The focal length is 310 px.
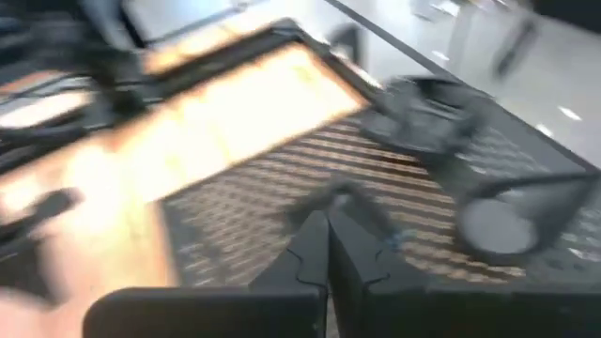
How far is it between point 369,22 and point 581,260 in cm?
215.6

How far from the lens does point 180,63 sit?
1.954 ft

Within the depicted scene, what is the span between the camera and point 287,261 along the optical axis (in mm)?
67

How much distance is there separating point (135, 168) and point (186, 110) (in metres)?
0.133

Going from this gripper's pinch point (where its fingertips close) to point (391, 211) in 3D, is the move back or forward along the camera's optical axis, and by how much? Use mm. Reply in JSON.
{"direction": "forward", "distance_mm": 118}

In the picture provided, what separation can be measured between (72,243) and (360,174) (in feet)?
1.324

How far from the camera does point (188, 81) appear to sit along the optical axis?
0.566m

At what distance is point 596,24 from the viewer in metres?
1.631

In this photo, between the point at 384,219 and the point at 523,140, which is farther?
the point at 523,140

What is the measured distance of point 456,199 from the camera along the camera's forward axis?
226 mm

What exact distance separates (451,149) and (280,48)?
46.1 centimetres

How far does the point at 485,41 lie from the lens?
1.757 meters

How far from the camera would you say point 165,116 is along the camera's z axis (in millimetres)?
532

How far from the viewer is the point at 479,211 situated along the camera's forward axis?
196 millimetres

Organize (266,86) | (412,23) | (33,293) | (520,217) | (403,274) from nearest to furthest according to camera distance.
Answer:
(403,274), (520,217), (33,293), (266,86), (412,23)

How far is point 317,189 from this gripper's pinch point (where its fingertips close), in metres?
0.137

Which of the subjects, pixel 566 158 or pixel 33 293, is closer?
pixel 566 158

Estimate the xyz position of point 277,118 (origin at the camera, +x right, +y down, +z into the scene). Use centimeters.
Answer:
(-3.3, -8.3, 49.1)

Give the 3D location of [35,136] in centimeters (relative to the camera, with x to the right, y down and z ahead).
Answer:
(-44.7, -5.7, 51.3)

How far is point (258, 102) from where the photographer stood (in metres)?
0.519

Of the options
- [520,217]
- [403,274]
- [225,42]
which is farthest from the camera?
[225,42]

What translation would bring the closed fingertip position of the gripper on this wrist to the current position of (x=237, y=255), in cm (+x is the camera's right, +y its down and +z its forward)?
(-5.5, 4.4, 11.4)

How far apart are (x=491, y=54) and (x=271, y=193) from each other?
1.933m

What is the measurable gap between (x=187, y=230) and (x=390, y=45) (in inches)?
76.22

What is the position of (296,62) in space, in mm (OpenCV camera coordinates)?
(-3, -201, 566)

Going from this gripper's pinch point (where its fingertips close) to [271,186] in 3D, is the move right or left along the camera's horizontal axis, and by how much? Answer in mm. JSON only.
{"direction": "left", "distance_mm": 32}

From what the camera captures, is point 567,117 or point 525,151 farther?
point 567,117
